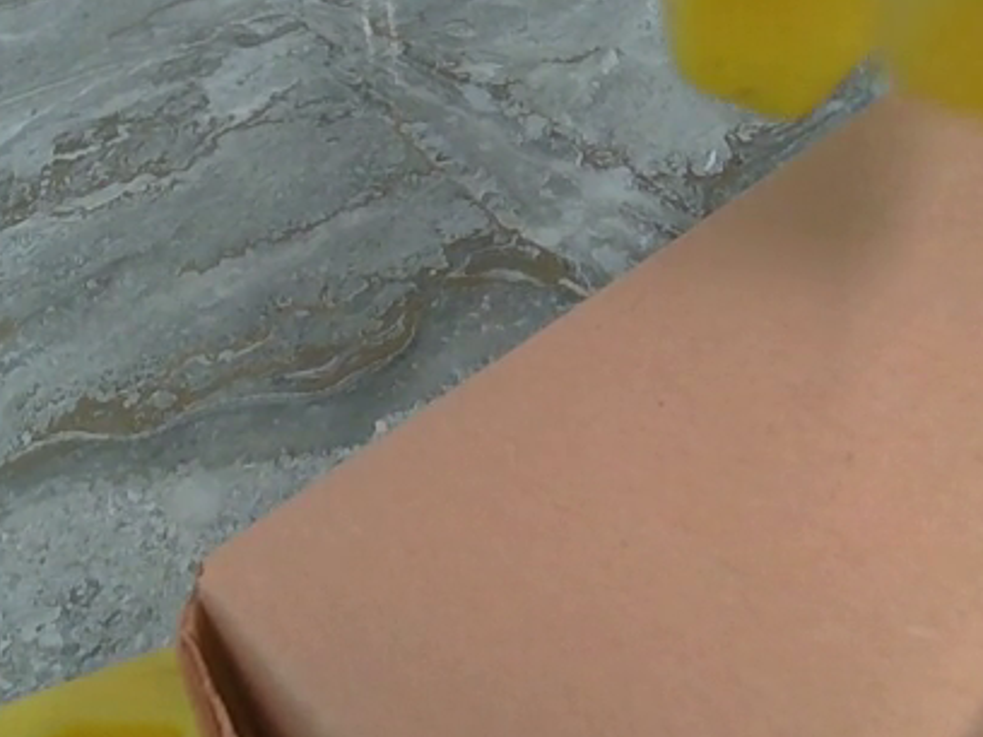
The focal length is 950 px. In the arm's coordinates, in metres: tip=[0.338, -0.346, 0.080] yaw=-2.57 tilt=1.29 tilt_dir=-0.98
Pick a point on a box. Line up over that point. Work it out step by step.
Box: at (721, 598)
Where the gripper would land: (413, 672)
Offset right in the image ≈ 0.025 m
Offset up in the image ≈ -0.007 m (measured parallel to the ground, though from here the point appears above the landing spot)
Image right, in the arm's axes = (cos(yaw), sin(yaw)) = (cos(-2.57), sin(-2.57)) = (-0.841, -0.541)
Image up, in the arm's axes = (-sin(yaw), cos(yaw)) = (0.541, -0.841)
Move = offset right * image right + offset up * image up = 0.025 * (-0.841, -0.541) + (-0.007) * (0.541, -0.841) = (-0.025, -0.008) m
New position = tip + move = (0.338, -0.346) + (-0.025, -0.008) = (0.313, -0.354) m
Distance to move = sqrt((-0.025)^2 + (-0.008)^2) = 0.026 m
Lined up already (within 0.02 m)? 0.026 >= 0.02, so no
